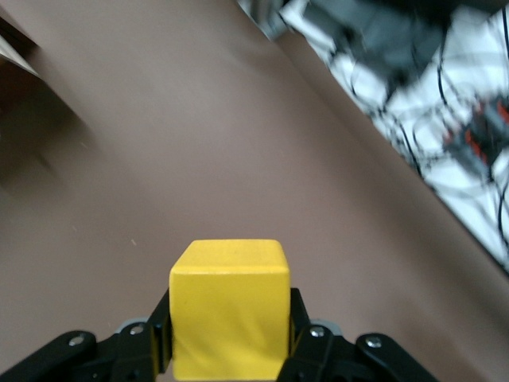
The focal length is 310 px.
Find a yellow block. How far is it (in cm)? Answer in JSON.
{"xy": [228, 284], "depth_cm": 13.1}
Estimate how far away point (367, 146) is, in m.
0.557
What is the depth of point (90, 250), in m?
0.525
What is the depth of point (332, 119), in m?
0.554
